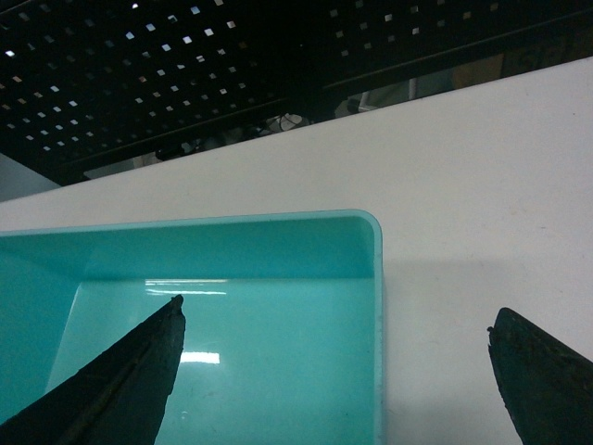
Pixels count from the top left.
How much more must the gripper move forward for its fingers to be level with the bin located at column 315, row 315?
0.132 metres
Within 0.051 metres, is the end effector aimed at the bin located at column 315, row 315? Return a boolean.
False
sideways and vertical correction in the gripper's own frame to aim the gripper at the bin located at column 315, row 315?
Left 0.002 metres / down 0.125 metres
